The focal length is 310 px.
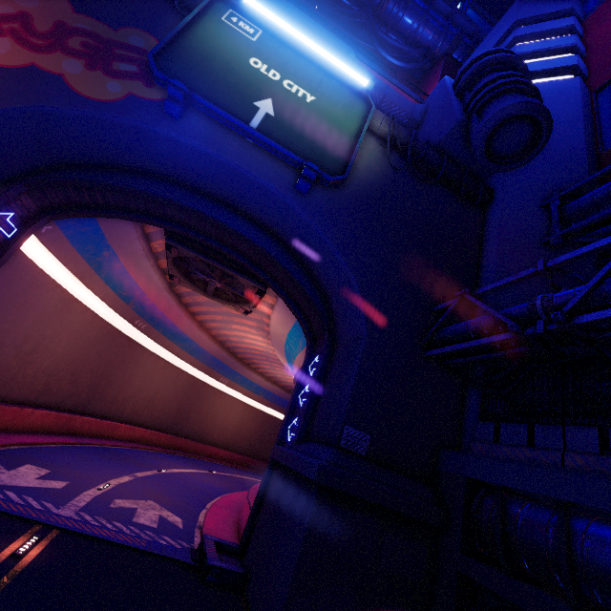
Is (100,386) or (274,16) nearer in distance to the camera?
(274,16)

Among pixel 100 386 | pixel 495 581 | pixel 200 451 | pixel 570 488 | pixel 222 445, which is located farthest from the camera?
pixel 222 445

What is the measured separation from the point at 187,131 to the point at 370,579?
47.9 feet

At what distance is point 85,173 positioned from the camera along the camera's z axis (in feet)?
37.4

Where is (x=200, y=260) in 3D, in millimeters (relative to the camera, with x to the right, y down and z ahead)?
(-5667, -2458, 16562)

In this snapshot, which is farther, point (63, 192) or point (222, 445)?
point (222, 445)

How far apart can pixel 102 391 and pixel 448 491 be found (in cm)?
2482

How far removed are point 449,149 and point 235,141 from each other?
10.2 metres

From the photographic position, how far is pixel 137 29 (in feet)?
36.3

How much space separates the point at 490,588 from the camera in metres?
7.22

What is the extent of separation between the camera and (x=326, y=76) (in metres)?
13.1

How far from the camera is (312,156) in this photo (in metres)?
11.4

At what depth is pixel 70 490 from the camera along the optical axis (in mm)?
12062

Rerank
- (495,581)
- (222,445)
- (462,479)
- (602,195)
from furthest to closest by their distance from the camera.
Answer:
(222,445)
(602,195)
(462,479)
(495,581)

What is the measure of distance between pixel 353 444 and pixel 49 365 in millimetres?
18882

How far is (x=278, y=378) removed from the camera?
41781 millimetres

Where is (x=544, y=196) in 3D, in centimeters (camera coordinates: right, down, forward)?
(1105, -505, 1412)

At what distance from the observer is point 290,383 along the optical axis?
42344mm

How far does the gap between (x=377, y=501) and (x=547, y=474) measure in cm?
414

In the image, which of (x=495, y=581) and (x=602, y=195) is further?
(x=602, y=195)

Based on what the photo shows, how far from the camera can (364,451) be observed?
30.9ft

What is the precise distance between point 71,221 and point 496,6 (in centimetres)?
6632

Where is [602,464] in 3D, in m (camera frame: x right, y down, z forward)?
(6.27, 3.35, 6.44)
